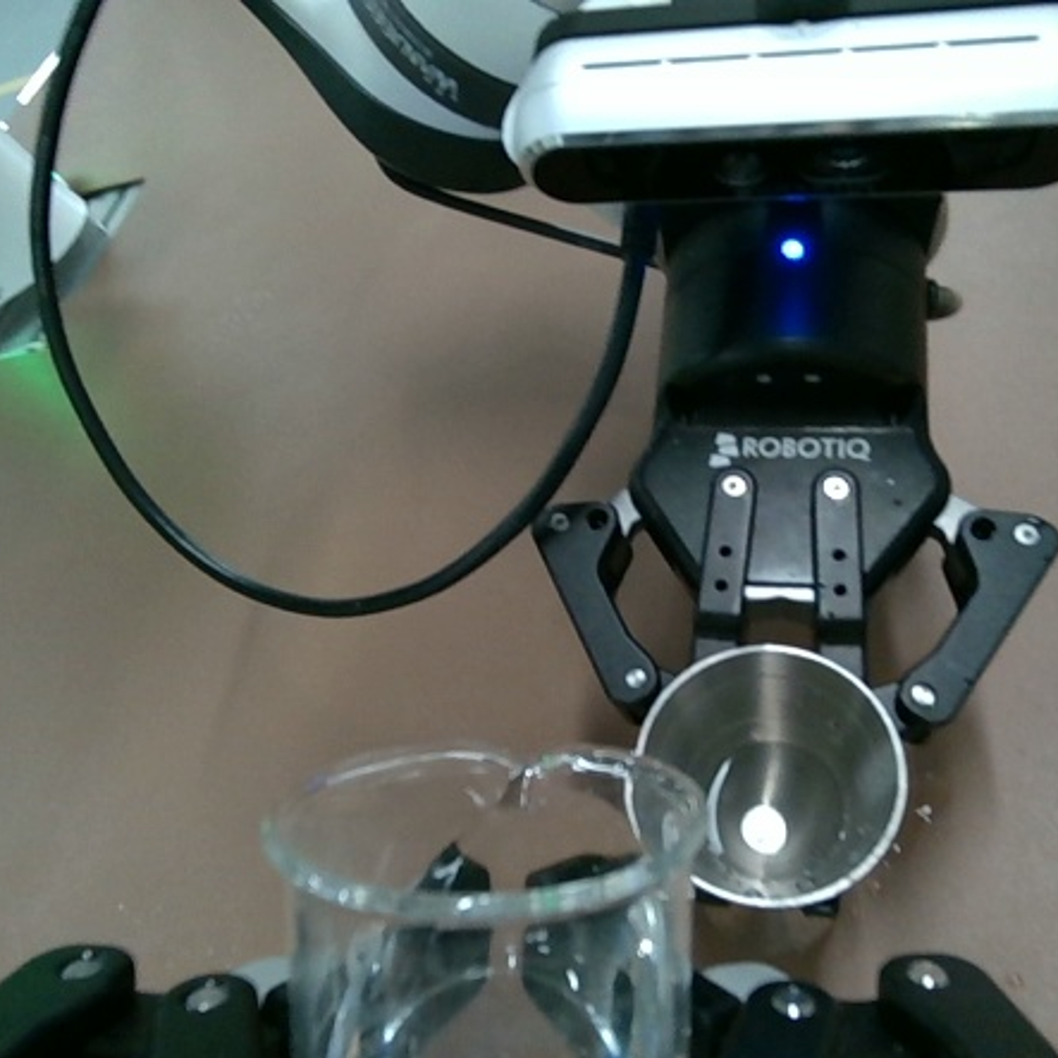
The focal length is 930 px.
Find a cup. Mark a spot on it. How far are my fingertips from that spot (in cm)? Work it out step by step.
Where the fingertips would meet: at (530, 913), depth ≈ 16.4 cm
Cup: at (493, 966), depth ≈ 10.1 cm
Forward = object depth - fingertip depth = 10.1 - 16.4 = -6.3 cm
Right of the fingertips ≈ 0.0 cm
Down from the fingertips ≈ -1.7 cm
Total distance = √(forward² + right² + down²) = √((-6.3)² + 0.0² + (-1.7)²) = 6.5 cm
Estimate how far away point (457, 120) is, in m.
0.300
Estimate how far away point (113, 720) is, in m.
0.416
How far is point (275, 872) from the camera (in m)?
0.345
